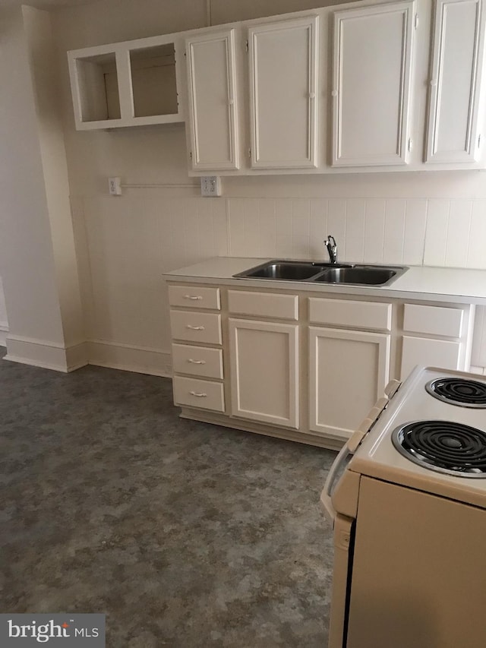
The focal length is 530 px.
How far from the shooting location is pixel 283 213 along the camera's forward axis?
321 centimetres

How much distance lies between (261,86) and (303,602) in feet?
7.85

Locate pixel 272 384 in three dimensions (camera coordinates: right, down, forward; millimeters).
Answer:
(162, 328, 2838)

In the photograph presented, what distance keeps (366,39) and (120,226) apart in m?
2.15

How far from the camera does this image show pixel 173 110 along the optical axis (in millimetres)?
3398

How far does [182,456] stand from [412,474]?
79.0 inches

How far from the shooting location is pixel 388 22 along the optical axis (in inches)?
94.0

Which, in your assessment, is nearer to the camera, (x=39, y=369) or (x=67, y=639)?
(x=67, y=639)

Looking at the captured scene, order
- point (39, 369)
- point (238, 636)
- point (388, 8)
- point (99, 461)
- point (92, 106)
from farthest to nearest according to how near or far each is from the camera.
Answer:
point (39, 369) → point (92, 106) → point (99, 461) → point (388, 8) → point (238, 636)

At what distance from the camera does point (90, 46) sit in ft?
11.7

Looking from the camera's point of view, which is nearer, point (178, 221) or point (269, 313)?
point (269, 313)

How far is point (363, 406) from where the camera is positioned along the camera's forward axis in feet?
8.59

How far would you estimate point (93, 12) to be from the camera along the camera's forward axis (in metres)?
3.55

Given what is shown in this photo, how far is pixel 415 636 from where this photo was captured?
1.02m

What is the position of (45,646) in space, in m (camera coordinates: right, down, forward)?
(-0.63, 1.02, 1.66)

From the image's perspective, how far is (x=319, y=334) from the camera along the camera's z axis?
8.63ft

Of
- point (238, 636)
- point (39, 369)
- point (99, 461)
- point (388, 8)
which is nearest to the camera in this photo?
point (238, 636)

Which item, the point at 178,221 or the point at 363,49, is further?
the point at 178,221

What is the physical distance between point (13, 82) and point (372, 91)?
2.63 meters

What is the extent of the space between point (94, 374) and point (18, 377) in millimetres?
578

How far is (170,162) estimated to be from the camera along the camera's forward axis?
355cm

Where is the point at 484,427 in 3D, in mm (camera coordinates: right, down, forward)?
(524, 224, 1139)

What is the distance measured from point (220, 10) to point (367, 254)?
169 cm
